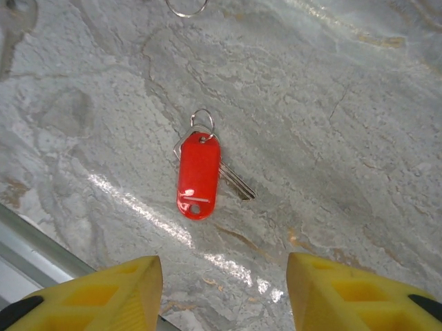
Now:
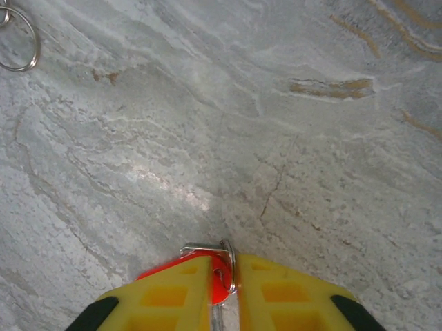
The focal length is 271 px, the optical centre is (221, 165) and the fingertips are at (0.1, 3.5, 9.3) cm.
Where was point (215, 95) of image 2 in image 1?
[309, 37]
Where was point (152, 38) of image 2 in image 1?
out of view
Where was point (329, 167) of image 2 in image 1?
[377, 88]
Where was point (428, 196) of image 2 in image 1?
[432, 108]
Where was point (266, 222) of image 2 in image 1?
[332, 122]
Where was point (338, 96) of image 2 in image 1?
[385, 45]
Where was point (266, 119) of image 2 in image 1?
[341, 55]
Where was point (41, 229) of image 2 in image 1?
[143, 125]
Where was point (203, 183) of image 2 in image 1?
[292, 93]
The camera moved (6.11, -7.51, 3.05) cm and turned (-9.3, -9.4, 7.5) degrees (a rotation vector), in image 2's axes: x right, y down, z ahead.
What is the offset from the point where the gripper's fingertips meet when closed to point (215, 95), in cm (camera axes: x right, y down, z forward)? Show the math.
In image 1: (309, 37)
Lens distortion: small
Without the rotation = (309, 37) rotated by (9.3, 9.4, -7.5) degrees = (350, -50)
Disparity in y = -50 - 95 = -145 px
Pixels from centre = -50 - 165 = -215 px
Depth = (focal length * move down - pixels from centre * move ahead) / disparity = (271 * (-7.51) - (-215) * 3.05) / (-145) = (-2035.21 - (-655.75)) / (-145) = -1379.46 / (-145) = 9.5 cm
Right of the camera = (x - centre x) * depth / focal length = (215 - 221) * 9.5 / 271 = -0.2 cm
Down from the camera = (y - centre y) * depth / focal length = (95 - 165) * 9.5 / 271 = -2.5 cm
Offset = (right, down, depth) - fingertips = (-0.2, -2.5, 9.5) - (0.1, 3.5, 9.3) = (-0.3, -6.0, 0.2) cm
Between the fingers? no
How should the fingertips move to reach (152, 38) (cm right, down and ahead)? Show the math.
In image 1: out of view, so can't triangulate
Depth ≈ 9.4 cm
Right of the camera = (x - centre x) * depth / focal length = (152 - 221) * 9.4 / 271 = -2.4 cm
Down from the camera = (y - centre y) * depth / focal length = (38 - 165) * 9.4 / 271 = -4.4 cm
Offset = (right, down, depth) - fingertips = (-2.4, -4.4, 9.4) - (0.1, 3.5, 9.3) = (-2.5, -7.9, 0.1) cm
Between the fingers? no
